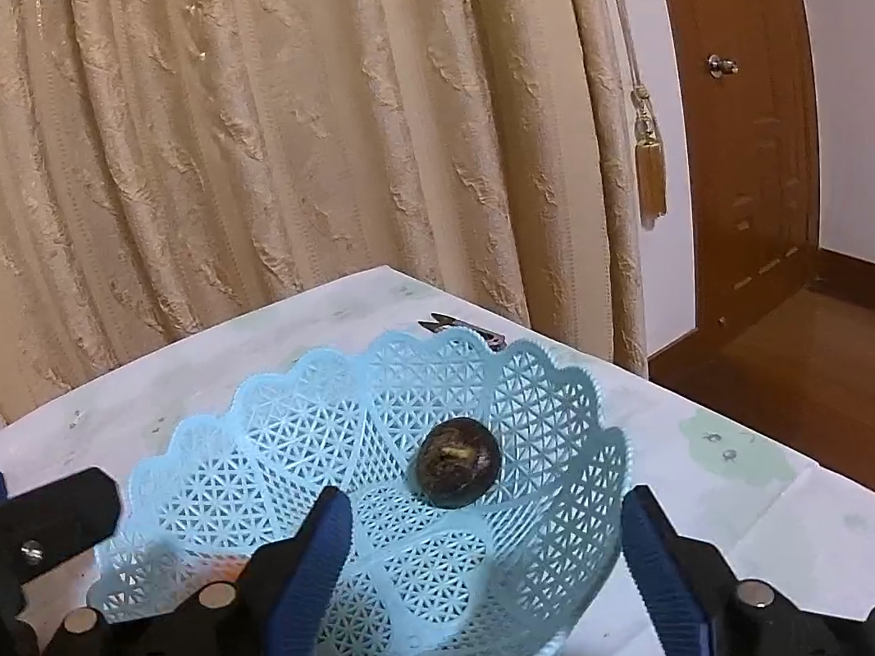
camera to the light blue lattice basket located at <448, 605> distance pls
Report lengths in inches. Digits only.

6.9

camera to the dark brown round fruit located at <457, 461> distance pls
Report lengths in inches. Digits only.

8.2

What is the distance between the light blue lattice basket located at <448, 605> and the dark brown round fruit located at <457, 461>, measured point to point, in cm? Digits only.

6.1

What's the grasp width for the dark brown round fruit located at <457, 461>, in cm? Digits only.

4.0

